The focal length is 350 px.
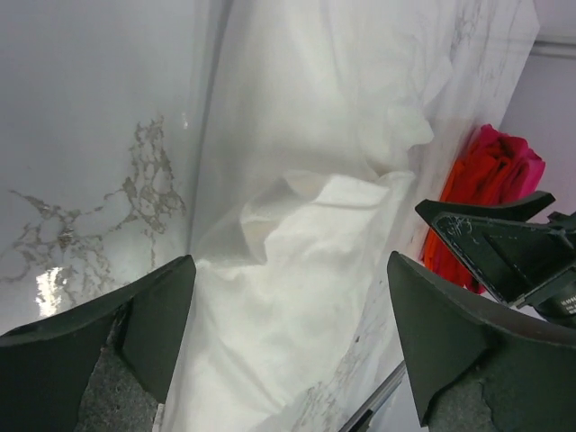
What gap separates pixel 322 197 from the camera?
0.19m

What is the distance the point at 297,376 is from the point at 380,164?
182 millimetres

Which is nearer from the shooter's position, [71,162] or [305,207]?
[71,162]

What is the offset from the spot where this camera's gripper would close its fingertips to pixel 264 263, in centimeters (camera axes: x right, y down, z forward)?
(-1.2, 0.3, 2.0)

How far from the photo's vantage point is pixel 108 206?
13.8 cm

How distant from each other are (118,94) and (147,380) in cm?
9.6

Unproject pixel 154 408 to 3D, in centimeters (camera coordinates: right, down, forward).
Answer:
(-4.2, 5.8, 10.5)

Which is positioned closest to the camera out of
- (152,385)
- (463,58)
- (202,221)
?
(152,385)

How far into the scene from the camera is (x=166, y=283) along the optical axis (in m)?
0.11

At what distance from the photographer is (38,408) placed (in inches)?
2.40

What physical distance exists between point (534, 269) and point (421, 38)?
199 mm

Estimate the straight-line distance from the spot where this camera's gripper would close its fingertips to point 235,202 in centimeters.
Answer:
4.7

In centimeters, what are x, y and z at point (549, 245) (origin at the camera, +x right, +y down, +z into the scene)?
(18.6, 2.0, 25.4)

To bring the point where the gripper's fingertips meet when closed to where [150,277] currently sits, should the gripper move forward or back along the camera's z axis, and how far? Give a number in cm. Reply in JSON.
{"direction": "back", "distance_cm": 3.8}

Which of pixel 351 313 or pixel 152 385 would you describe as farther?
pixel 351 313

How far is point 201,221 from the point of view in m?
0.17

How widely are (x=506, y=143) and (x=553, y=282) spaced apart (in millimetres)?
267

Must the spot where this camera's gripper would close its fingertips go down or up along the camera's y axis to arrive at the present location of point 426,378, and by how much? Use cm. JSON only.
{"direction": "down", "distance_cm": 3.0}

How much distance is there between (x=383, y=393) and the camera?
0.78 metres

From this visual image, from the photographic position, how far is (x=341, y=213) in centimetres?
21.3

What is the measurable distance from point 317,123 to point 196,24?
0.294 ft

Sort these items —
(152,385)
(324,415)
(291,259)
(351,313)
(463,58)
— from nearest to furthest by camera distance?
(152,385)
(291,259)
(351,313)
(463,58)
(324,415)

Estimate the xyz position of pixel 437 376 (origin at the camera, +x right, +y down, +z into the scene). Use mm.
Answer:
(40, 44, 96)

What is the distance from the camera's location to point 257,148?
0.18m

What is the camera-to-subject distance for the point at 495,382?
2.72 inches

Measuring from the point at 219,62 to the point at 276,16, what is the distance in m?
0.04

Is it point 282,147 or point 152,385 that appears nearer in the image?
point 152,385
